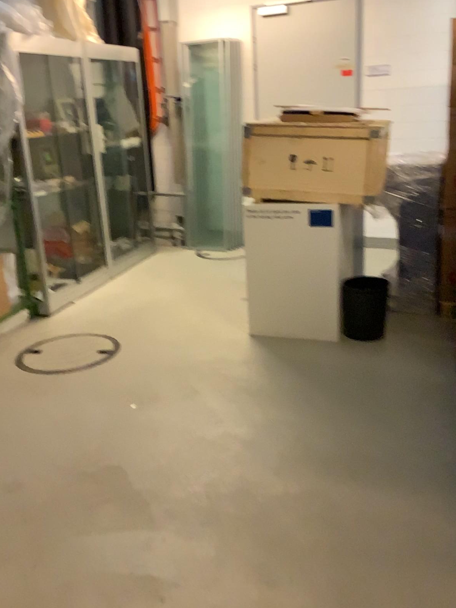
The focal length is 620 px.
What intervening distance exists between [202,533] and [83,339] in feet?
7.09

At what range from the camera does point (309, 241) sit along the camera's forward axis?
3.81 m

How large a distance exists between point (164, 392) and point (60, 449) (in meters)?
0.69

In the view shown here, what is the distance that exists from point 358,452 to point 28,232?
302cm

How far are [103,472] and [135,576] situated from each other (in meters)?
0.65

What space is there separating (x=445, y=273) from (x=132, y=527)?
272cm

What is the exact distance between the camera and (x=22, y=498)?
2.54m

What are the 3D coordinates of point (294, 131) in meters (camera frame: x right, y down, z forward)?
(0.39, -1.02, 3.63)

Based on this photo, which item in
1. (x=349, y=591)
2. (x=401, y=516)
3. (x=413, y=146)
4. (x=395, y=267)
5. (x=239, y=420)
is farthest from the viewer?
(x=395, y=267)

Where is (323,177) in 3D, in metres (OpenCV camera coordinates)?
(0.57, -0.75, 3.65)

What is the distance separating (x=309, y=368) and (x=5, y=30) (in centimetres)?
299

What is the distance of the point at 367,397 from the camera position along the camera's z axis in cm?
318

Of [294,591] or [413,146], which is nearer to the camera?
[294,591]

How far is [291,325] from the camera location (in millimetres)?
3973

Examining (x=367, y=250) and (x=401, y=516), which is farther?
(x=367, y=250)

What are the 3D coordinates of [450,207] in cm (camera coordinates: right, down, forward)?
(142, -62, 389)

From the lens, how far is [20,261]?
15.0ft

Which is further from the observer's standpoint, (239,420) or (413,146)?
(413,146)

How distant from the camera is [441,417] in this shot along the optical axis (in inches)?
116

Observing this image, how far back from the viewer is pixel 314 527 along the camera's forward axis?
2.25 meters

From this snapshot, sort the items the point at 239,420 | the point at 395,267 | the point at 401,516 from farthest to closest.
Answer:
the point at 395,267 > the point at 239,420 > the point at 401,516

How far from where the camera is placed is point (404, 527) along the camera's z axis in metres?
2.23

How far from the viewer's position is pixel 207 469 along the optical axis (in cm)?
263
